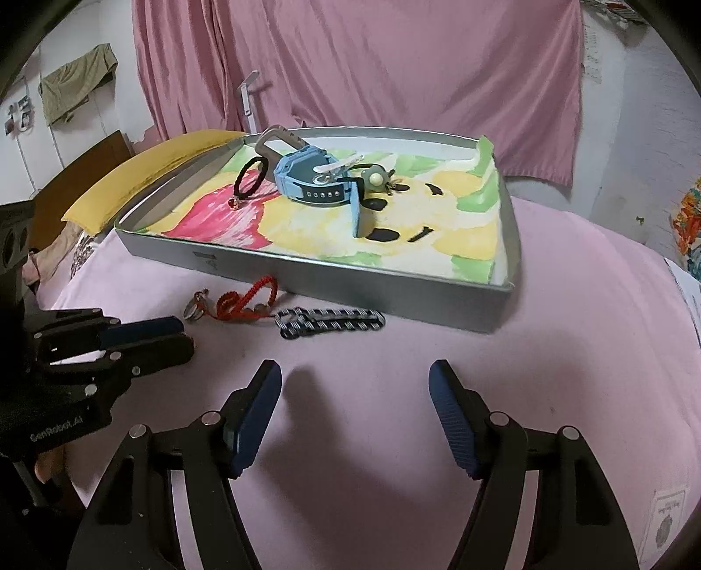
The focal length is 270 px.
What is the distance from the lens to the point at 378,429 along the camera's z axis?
110mm

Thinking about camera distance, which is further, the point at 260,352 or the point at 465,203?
the point at 465,203

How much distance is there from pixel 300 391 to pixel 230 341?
0.055 meters

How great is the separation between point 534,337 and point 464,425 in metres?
0.091

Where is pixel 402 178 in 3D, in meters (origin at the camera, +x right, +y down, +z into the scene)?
(0.050, -0.119, 0.251)

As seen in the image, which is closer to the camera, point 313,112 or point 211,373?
point 211,373

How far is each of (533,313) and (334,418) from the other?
0.131 metres

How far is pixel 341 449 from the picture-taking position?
0.105 metres

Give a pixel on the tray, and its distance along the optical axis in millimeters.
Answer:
[333,283], 140 millimeters

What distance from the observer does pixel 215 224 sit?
0.223 m

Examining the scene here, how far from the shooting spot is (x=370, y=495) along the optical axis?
90mm

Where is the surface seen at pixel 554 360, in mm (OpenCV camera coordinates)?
(113, 36, 117)

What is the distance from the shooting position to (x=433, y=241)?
0.180m

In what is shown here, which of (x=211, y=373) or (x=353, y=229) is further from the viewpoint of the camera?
(x=353, y=229)

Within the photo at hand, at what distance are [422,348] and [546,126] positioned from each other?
115.8 cm

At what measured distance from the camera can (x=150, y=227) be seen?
0.232 meters

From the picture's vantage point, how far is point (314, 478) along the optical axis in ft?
0.316

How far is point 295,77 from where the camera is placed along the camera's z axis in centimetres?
92.8
